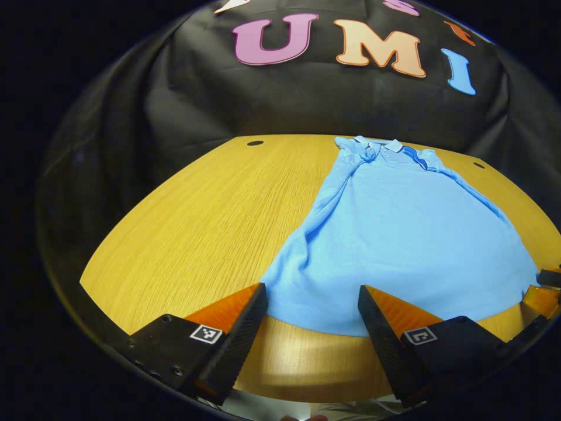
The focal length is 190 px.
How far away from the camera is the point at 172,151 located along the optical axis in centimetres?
63.7

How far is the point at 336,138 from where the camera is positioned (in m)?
0.484

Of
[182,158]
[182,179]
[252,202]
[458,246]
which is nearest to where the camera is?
[458,246]

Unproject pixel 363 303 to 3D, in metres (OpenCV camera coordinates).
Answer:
(0.059, 0.080, 0.114)

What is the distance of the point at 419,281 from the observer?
13.0 cm

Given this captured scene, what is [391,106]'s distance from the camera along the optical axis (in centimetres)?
46.8

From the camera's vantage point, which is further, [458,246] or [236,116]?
[236,116]

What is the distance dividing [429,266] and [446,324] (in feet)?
0.385

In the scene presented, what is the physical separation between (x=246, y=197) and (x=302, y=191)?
0.087 metres

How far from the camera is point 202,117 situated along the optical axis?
1.909 ft

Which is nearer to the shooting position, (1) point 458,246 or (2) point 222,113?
(1) point 458,246

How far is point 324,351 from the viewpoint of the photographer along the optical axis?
0.324ft

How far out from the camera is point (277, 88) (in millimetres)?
506

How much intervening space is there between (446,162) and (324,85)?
484 mm

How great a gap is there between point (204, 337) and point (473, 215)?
0.376 metres

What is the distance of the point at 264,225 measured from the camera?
226 mm

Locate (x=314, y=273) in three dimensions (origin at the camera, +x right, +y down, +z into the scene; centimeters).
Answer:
(3.0, 6.6, 16.2)

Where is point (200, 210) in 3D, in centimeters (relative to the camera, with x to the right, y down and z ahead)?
(-12.1, 0.0, 26.3)

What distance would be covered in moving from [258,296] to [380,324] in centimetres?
8.8

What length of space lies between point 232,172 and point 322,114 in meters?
0.412

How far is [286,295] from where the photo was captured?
0.145 m

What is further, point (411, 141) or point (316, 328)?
point (411, 141)

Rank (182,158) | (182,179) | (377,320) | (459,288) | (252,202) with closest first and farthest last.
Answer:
(377,320), (459,288), (252,202), (182,179), (182,158)
